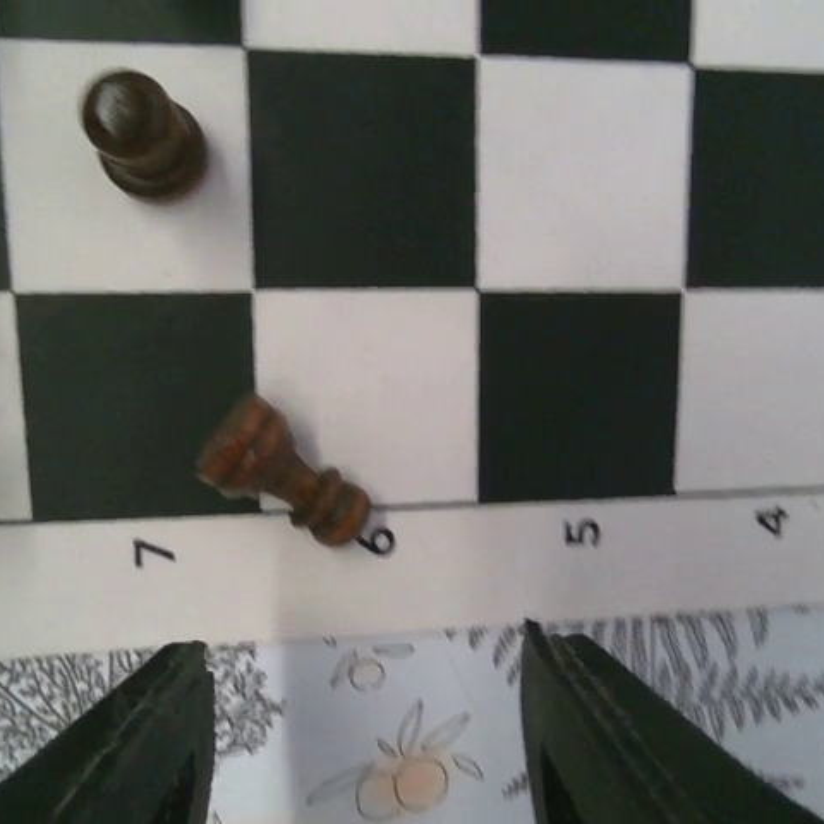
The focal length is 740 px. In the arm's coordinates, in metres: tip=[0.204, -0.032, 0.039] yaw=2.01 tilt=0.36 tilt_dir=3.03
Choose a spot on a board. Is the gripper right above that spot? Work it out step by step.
Board: pixel (629, 261)
Spot straight below the gripper: (347, 587)
Error right in the picture: about 0.050 m
Error up in the picture: about 0.055 m
Picture right, in the arm's axes = (cos(yaw), sin(yaw)) = (cos(2.01), sin(2.01)) = (-0.425, 0.905)
Picture up, in the arm's axes = (-sin(yaw), cos(yaw)) = (-0.905, -0.425)
Move = error right * picture right + error up * picture up = 0.050 * (-0.425, 0.905) + 0.055 * (-0.905, -0.425) = (-0.071, 0.022) m
Target = tip + move = (0.204, -0.032) + (-0.071, 0.022) = (0.133, -0.010) m
Distance to move = sqrt((-0.071)^2 + 0.022^2) = 0.074 m
Lined up (within 0.02 m)? 0.074 >= 0.02, so no
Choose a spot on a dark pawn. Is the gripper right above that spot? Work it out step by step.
Dark pawn: pixel (143, 133)
Spot straight below the gripper: (347, 587)
Error right in the picture: about -0.027 m
Error up in the picture: about 0.069 m
Picture right, in the arm's axes = (cos(yaw), sin(yaw)) = (cos(2.01), sin(2.01)) = (-0.425, 0.905)
Picture up, in the arm's axes = (-sin(yaw), cos(yaw)) = (-0.905, -0.425)
Move = error right * picture right + error up * picture up = -0.027 * (-0.425, 0.905) + 0.069 * (-0.905, -0.425) = (-0.051, -0.054) m
Target = tip + move = (0.204, -0.032) + (-0.051, -0.054) = (0.153, -0.086) m
Distance to move = sqrt((-0.051)^2 + (-0.054)^2) = 0.074 m
Lined up (within 0.02 m)? 0.074 >= 0.02, so no
